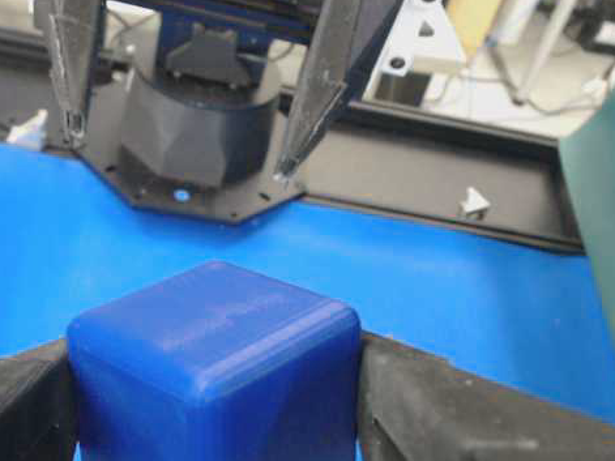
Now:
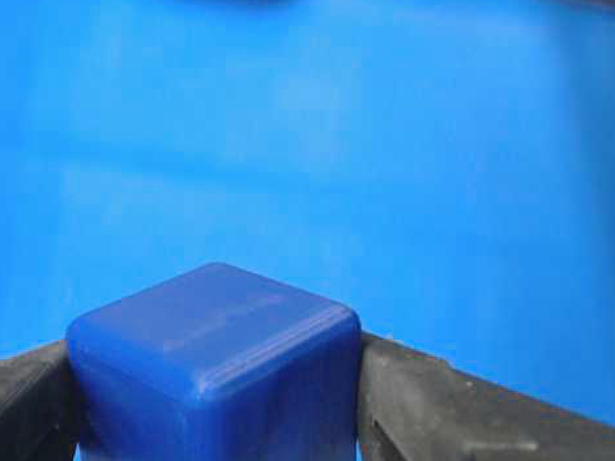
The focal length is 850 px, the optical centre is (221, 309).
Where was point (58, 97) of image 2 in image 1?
[39, 327]
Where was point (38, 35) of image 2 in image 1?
[24, 272]
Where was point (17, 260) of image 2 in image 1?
out of view
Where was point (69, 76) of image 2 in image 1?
[51, 309]
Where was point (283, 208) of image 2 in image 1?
hidden
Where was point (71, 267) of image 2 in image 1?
out of view
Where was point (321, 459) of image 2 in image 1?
moved
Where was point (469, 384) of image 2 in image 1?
on the gripper
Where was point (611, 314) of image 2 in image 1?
out of view
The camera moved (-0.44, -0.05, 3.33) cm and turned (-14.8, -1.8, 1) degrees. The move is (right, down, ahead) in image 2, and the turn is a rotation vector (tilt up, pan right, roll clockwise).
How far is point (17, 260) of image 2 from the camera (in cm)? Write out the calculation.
Same point in image 1: out of view, so can't triangulate
Depth ≈ 48.2 cm
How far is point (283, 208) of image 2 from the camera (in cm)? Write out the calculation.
Same point in image 1: hidden, so can't triangulate
Depth ≈ 52.8 cm
